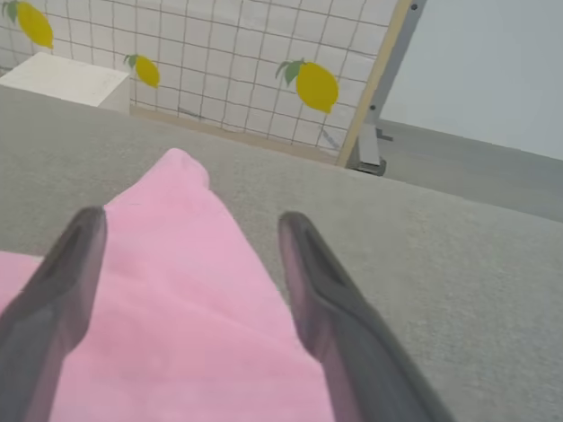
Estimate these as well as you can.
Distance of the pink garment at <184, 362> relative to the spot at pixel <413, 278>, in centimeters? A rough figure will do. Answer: Around 16cm
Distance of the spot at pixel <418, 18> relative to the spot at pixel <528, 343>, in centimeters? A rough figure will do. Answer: Around 76cm
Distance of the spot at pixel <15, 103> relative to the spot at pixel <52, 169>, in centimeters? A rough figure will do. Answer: Around 11cm
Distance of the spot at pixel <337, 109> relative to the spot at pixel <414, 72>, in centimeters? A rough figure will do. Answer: Around 22cm
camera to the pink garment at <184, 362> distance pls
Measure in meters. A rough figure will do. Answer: Around 0.19m
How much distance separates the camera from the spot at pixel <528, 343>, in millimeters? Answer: Around 279mm
